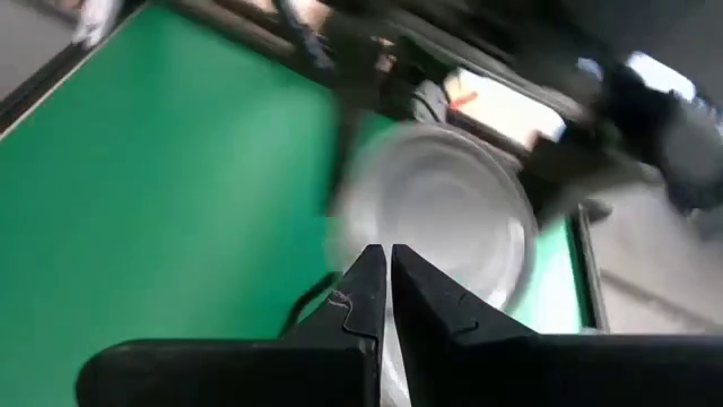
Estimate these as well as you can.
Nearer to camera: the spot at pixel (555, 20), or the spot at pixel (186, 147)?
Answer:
the spot at pixel (555, 20)
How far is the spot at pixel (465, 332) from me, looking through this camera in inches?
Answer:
about 2.3 inches
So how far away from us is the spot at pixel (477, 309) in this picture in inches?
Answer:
about 2.7 inches
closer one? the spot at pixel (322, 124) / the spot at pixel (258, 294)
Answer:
the spot at pixel (258, 294)
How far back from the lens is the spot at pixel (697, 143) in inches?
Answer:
about 5.4 inches
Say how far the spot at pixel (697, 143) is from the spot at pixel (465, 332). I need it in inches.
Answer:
about 5.6 inches
